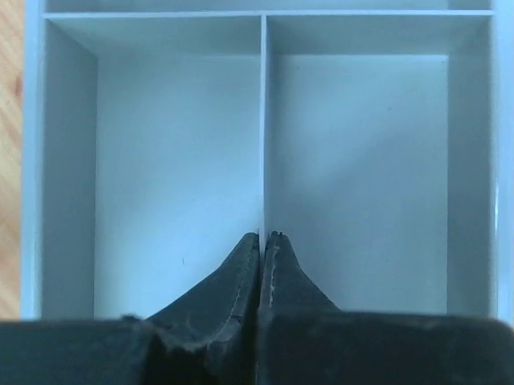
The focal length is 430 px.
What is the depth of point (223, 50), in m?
0.155
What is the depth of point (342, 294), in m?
0.159
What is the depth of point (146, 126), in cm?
16.1
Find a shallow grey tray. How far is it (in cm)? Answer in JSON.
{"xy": [267, 94], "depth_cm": 14.8}
